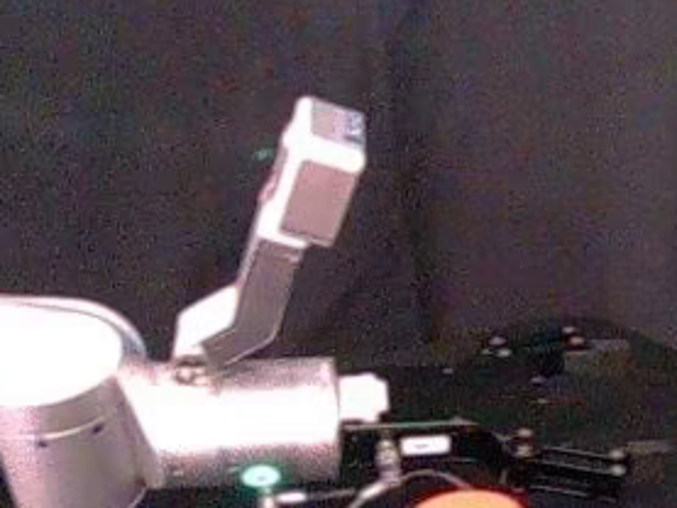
Please report the distance between the lens and the surface at 468,401. [cm]

44.1 centimeters.

Say the depth of the surface at 497,289. [cm]

91.6 centimeters.

How far away from the viewer does the surface at 546,250 sit (cm)?

91.1 centimeters.

how far away is the surface at 639,145 from the camera in this shot
[cm]

89.5 centimeters.

Camera distance of the surface at 81,223 (cm)?

81.8 centimeters.

Depth to the surface at 560,274, please. [cm]

92.1 centimeters.

